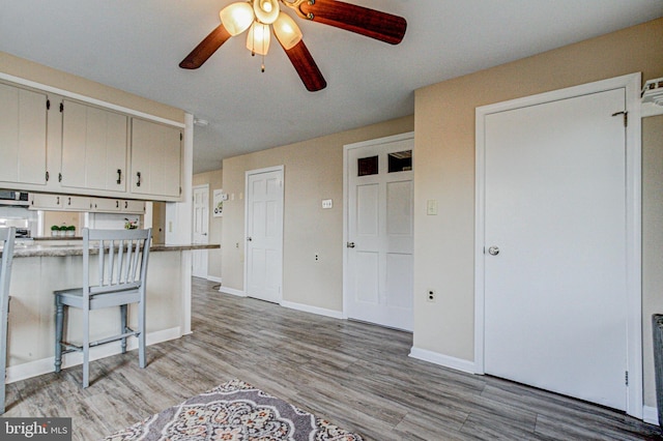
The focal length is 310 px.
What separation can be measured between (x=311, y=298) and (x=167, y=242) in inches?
76.6

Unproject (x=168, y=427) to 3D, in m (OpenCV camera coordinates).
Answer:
(-0.92, 1.16, 1.74)

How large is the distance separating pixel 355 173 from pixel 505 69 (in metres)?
1.92

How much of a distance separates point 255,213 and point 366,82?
3064 mm

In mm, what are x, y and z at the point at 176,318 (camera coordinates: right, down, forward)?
(-1595, 1008, 3180)

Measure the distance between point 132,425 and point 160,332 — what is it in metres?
1.41

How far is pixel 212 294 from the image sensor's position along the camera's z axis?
522 cm

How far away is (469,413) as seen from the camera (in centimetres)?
192

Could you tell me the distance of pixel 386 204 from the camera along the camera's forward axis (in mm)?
3625

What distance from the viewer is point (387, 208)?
3.62 meters

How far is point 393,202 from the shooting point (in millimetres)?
3580

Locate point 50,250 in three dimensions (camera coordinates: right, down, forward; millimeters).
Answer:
(-1959, 206, 2150)

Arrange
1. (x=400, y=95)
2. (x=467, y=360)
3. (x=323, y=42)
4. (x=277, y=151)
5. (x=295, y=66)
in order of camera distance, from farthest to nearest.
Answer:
(x=277, y=151), (x=400, y=95), (x=467, y=360), (x=323, y=42), (x=295, y=66)

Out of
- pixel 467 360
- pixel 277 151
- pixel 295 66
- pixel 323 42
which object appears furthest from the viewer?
pixel 277 151

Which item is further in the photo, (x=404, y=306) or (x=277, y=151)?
(x=277, y=151)

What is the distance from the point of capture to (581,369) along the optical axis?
6.72 ft

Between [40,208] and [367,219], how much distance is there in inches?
129

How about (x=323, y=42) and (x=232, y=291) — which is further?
(x=232, y=291)

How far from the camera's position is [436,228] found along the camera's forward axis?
8.75 feet

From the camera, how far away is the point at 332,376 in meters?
2.39

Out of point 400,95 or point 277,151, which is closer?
point 400,95

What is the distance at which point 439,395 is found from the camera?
212 centimetres

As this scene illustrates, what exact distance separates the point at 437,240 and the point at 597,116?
4.45 ft
